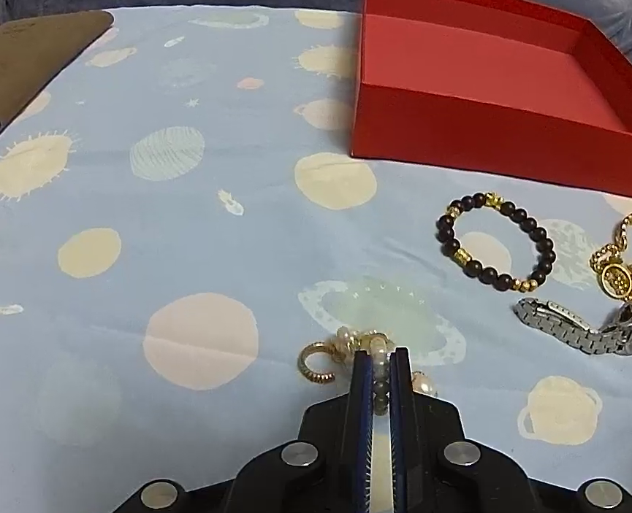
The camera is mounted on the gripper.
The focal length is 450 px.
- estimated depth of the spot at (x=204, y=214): 0.22 meters.
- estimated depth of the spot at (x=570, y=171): 0.25 meters.
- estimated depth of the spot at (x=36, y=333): 0.18 meters.
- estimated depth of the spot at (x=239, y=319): 0.19 meters.
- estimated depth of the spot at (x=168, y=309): 0.19 meters.
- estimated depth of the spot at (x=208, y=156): 0.25 meters.
